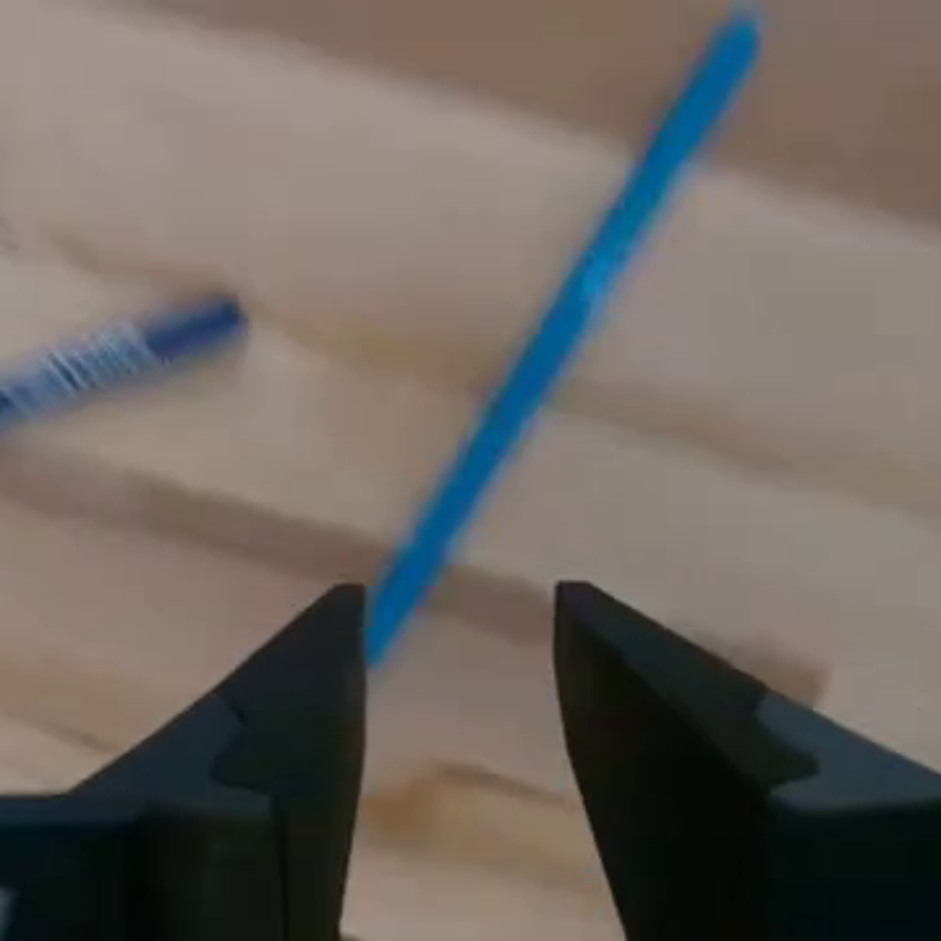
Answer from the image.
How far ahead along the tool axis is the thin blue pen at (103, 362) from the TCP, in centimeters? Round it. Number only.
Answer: 8
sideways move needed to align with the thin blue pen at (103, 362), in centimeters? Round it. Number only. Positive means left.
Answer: 7
